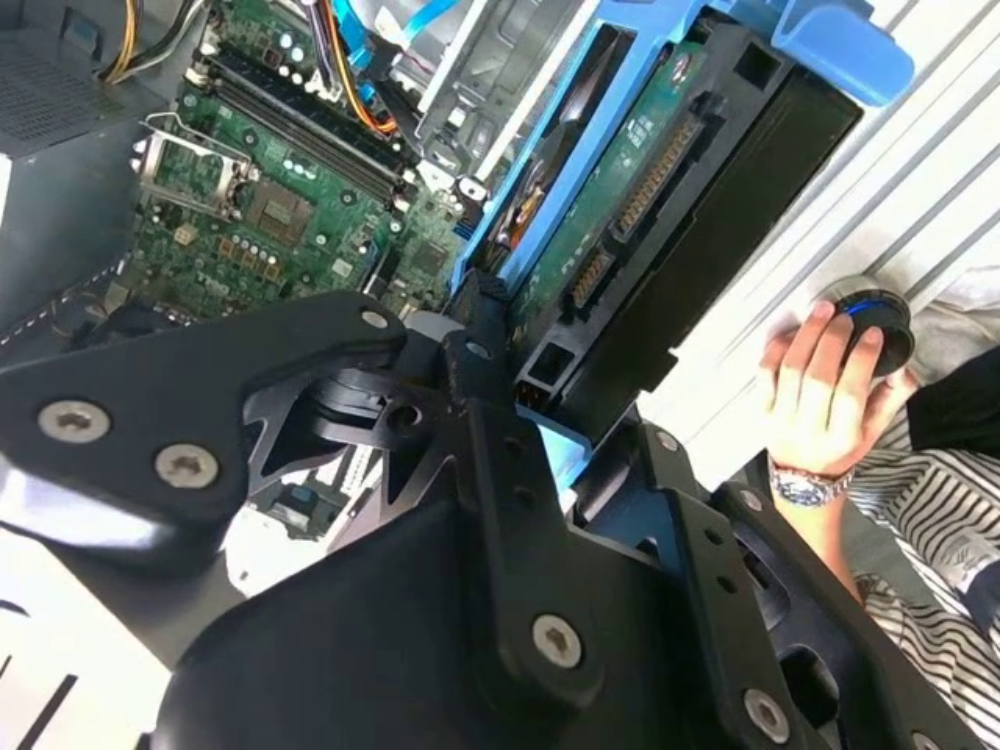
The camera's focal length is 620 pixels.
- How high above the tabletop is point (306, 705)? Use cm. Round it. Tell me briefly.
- It's 40 centimeters up.
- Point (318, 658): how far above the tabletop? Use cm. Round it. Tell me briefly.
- Its height is 40 centimeters.
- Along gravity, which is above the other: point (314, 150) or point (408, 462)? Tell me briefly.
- It's point (408, 462).
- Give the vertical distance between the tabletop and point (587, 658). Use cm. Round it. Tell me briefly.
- Its height is 39 centimeters.
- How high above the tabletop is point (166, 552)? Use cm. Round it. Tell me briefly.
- It's 39 centimeters up.
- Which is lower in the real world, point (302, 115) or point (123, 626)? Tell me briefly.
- It's point (302, 115).
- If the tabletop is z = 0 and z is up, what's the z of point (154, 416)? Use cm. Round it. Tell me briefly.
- It's 37 centimeters up.
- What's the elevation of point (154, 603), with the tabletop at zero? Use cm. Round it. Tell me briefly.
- It's 39 centimeters up.
